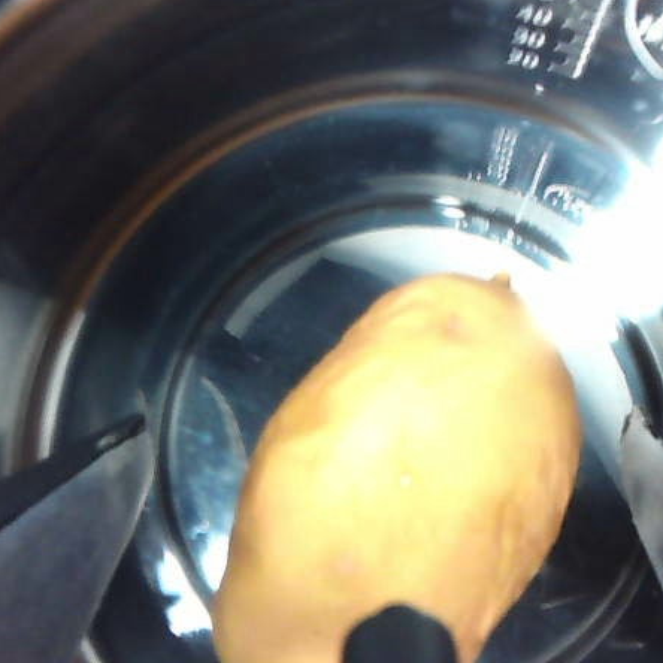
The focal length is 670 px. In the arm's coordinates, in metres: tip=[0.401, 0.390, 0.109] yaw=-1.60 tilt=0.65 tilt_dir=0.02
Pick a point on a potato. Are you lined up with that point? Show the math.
Potato: pixel (411, 477)
Spot straight below the gripper: (387, 432)
Gap right in the picture ≈ 0.005 m
Gap up in the picture ≈ -0.009 m
Picture right, in the arm's axes = (cos(yaw), sin(yaw)) = (cos(-1.60), sin(-1.60)) = (-0.029, -1.000)
Picture up, in the arm's axes = (-sin(yaw), cos(yaw)) = (1.000, -0.029)
Move = gap right × picture right + gap up × picture up = 0.005 × (-0.029, -1.000) + (-0.009) × (1.000, -0.029) = (-0.009, -0.005) m
Target = tip + move = (0.401, 0.390) + (-0.009, -0.005) = (0.392, 0.385) m
Distance to move = √((-0.009)² + (-0.005)²) = 0.010 m
Lined up (within 0.02 m)? 0.010 < 0.02, so yes
